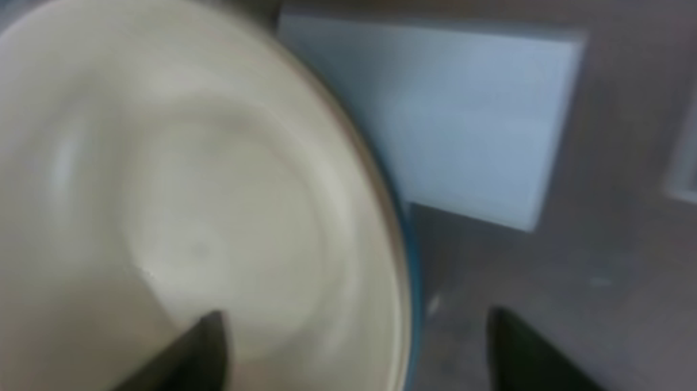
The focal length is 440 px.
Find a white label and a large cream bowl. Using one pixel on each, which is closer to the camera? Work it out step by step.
White label: pixel (462, 121), depth: about 17.5 cm
Large cream bowl: pixel (163, 214), depth: about 21.9 cm
Compare the depths: 17.5 < 21.9
Closer: white label
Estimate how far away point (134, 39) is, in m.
0.17
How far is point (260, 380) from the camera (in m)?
0.20
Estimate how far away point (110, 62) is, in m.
0.18
